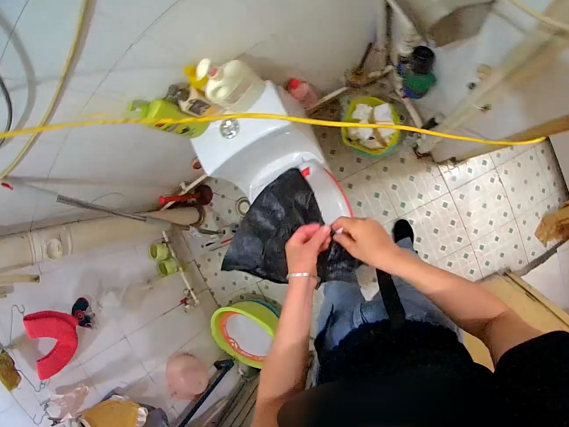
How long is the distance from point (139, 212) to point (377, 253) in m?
1.16

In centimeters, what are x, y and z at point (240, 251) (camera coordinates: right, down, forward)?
(-10.8, 9.1, 64.8)

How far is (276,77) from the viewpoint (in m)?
0.87

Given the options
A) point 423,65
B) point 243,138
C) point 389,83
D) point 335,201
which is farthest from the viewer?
point 389,83

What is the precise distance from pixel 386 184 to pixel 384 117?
38.7 cm

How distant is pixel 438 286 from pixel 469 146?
2.978 feet

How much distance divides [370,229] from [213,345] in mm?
1356

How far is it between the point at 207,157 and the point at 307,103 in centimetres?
47.7

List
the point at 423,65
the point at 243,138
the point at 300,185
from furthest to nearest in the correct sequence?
the point at 243,138 > the point at 423,65 > the point at 300,185

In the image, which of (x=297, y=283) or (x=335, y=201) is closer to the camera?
(x=297, y=283)

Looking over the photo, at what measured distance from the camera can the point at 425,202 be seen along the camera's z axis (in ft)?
3.95

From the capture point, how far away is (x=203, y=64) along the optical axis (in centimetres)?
53.3

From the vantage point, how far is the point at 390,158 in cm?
124.8

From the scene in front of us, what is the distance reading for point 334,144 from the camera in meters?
1.34

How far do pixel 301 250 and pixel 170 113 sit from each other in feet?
1.77

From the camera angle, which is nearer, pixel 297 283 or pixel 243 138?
pixel 297 283

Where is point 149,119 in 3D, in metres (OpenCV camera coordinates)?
(-0.390, -0.256, 0.657)

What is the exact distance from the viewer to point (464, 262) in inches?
45.54

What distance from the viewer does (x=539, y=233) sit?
0.99 m

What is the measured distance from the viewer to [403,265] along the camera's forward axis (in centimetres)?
38.2

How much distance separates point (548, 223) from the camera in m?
0.96

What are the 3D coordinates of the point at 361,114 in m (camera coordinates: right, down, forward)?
(0.307, -0.415, 1.033)
